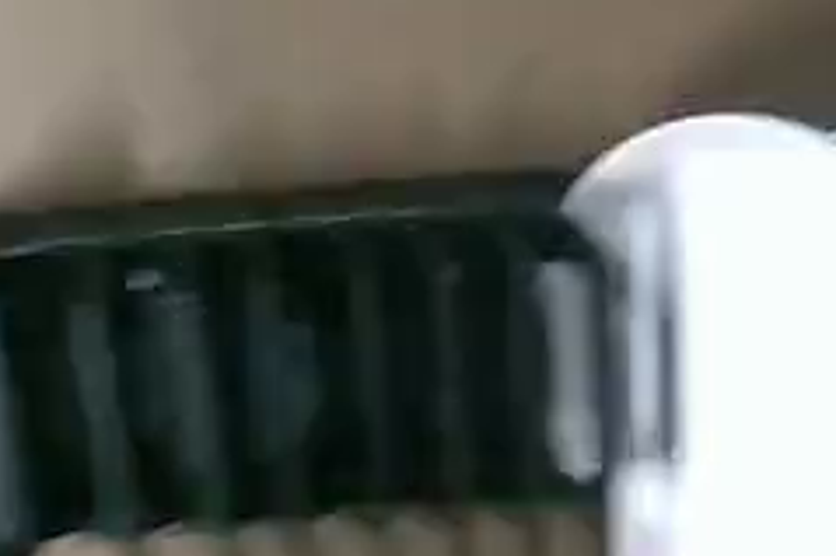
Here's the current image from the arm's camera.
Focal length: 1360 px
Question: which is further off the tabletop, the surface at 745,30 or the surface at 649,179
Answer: the surface at 649,179

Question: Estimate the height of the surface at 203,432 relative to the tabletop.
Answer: 5.6 centimetres

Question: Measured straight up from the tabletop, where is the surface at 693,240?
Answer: 5.4 centimetres

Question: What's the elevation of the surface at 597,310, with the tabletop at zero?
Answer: 5.3 centimetres

